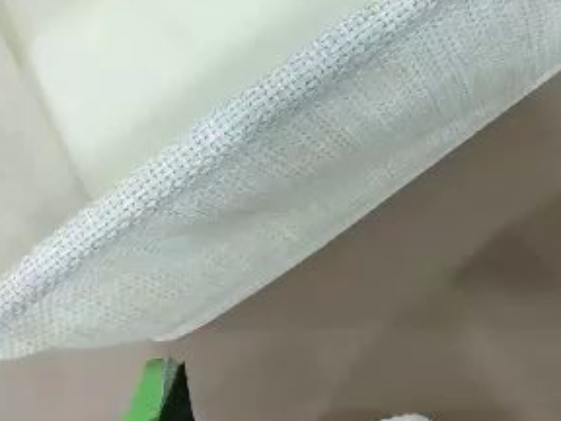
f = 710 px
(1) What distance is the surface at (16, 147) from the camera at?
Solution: 24.4 centimeters
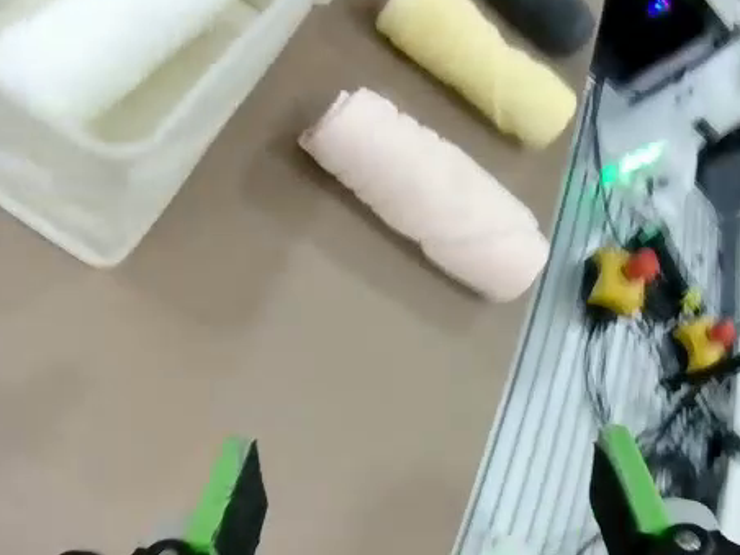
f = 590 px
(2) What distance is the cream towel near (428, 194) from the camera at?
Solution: 43.9 centimeters
